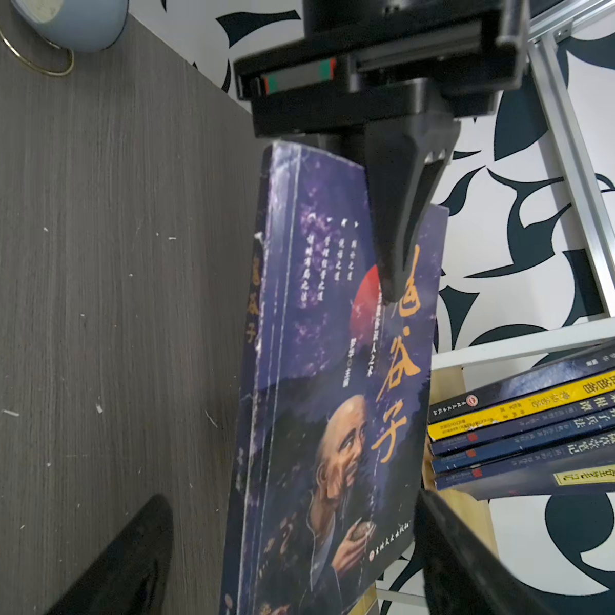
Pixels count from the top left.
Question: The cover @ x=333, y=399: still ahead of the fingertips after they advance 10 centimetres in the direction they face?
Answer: no

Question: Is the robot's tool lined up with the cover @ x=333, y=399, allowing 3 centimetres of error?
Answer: yes

